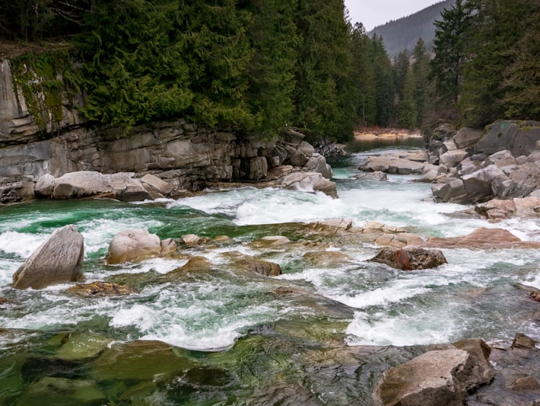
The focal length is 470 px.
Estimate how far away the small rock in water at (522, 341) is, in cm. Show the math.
Endpoints: (512, 340), (536, 343)
Physical size: about 33.8 cm
Size in the image = sqrt((536 - 512)^2 + (343 - 340)^2) = 24 px
Distance from the camera = focal length * physical size / size in the image = 470 * 33.8 / 24 = 661.9 cm
